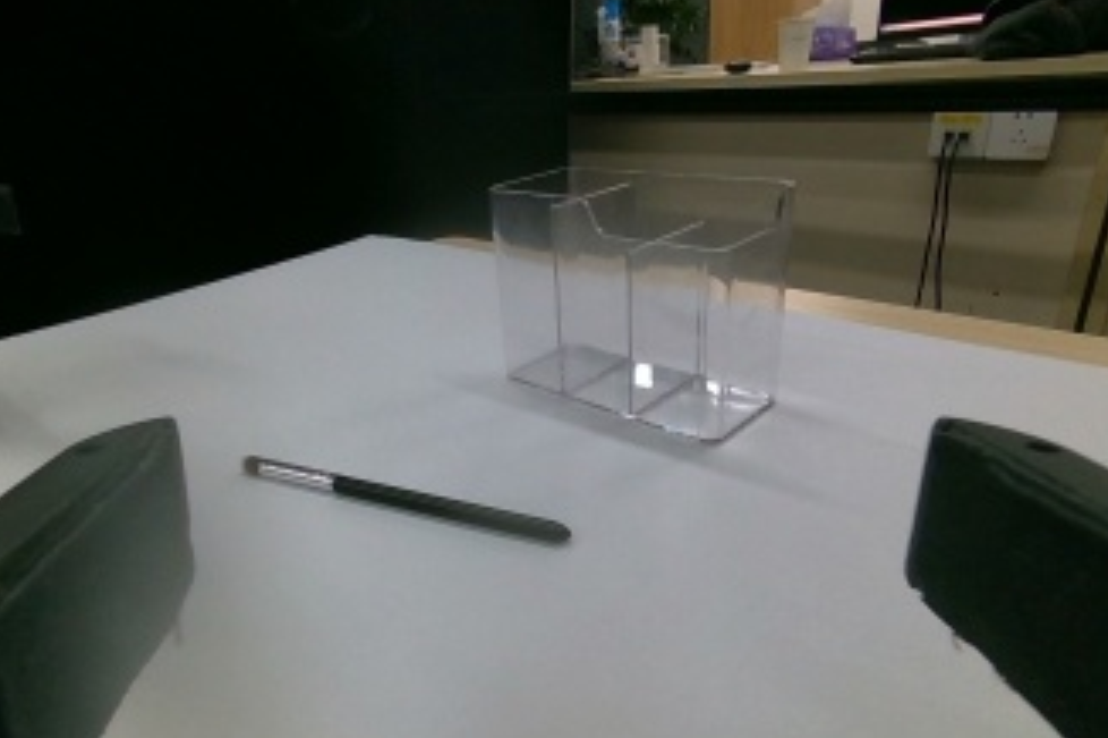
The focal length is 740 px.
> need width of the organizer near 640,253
5.2 inches.
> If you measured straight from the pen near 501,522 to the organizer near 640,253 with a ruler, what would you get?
4.8 inches.
